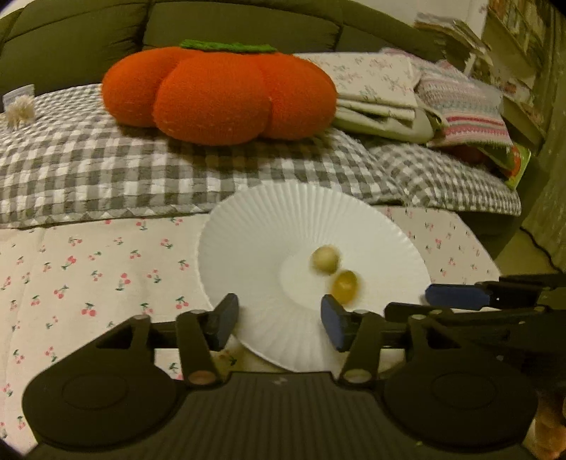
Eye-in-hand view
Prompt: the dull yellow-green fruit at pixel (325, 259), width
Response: approximately 3 cm

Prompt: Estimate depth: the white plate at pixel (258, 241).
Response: approximately 24 cm

